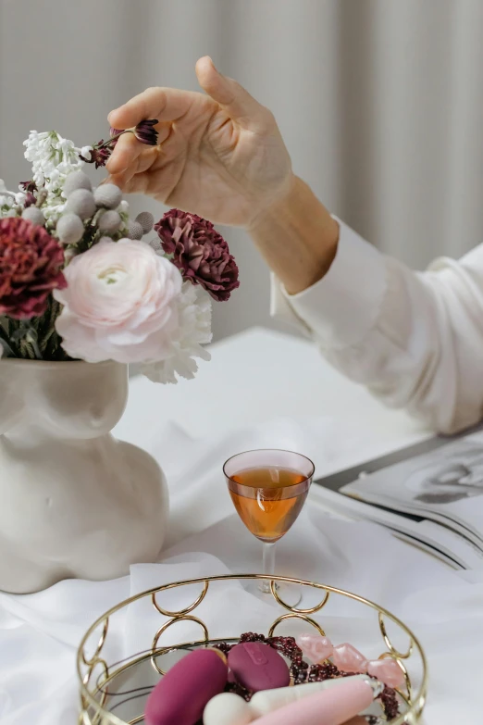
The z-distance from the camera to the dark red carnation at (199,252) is 0.727 m.
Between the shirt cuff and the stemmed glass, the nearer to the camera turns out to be the stemmed glass.
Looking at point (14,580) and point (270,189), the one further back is point (270,189).
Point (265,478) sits 0.803 m from the camera.
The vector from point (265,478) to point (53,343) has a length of 0.163 m.
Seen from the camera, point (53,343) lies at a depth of 0.741 m.
